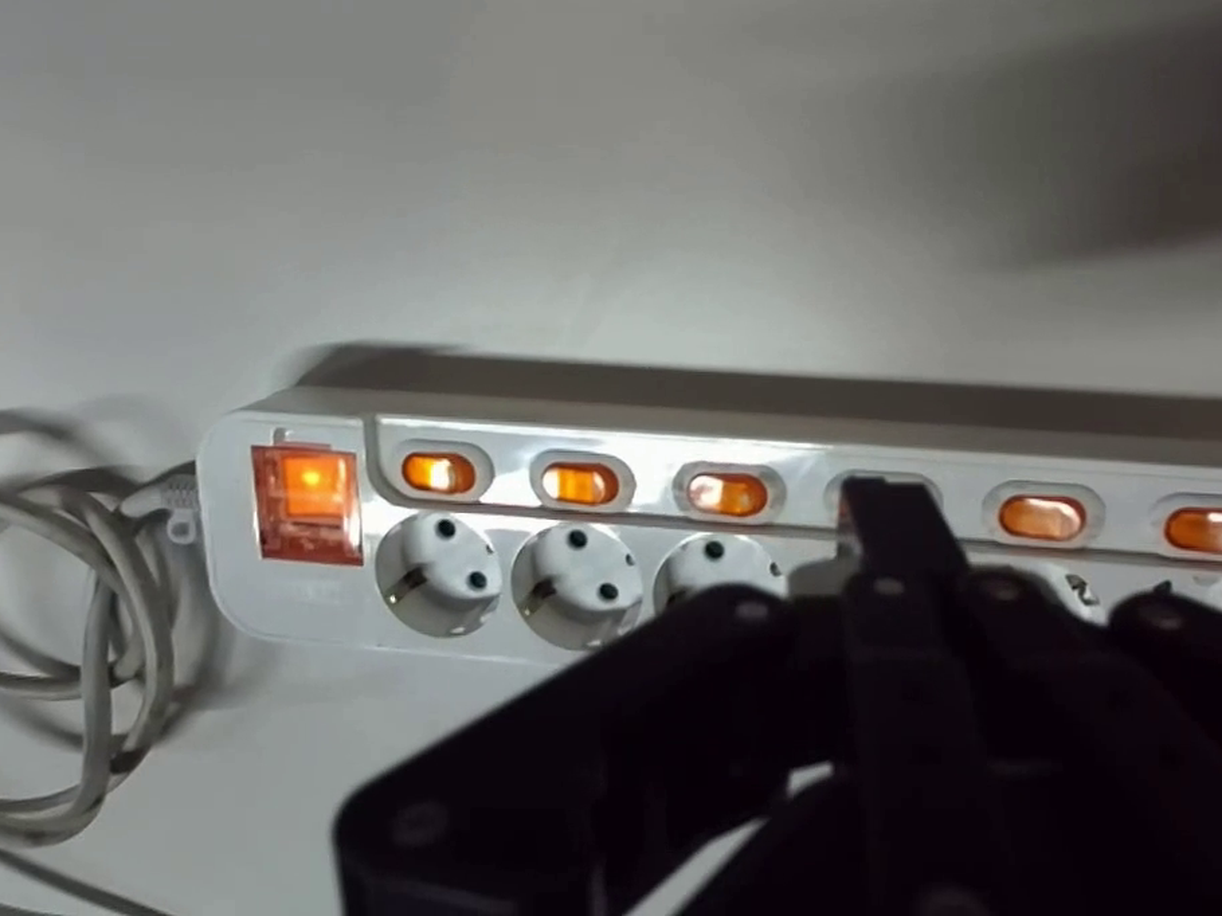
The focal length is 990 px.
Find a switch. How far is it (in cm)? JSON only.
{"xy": [1042, 516], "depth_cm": 25.7}
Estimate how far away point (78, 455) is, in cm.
33.7
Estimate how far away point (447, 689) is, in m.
0.34
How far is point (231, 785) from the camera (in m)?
0.36
